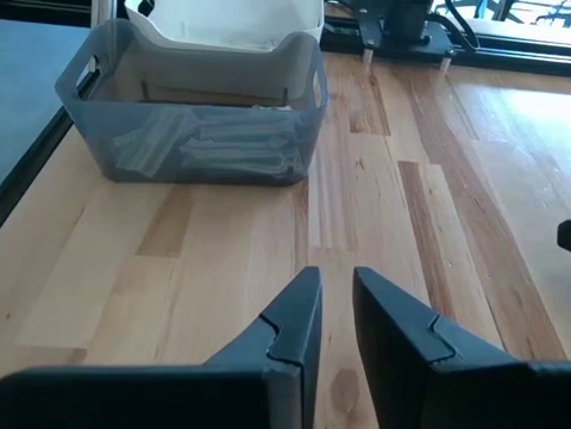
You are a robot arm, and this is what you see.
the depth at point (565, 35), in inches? 22.7 in.
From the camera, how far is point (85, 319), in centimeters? 24.6 cm.
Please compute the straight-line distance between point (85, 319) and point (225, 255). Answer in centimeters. 9.8 cm.
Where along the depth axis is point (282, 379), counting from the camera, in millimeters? 38 mm.
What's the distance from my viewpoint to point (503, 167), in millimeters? 376 mm.
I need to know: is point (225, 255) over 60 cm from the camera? No.
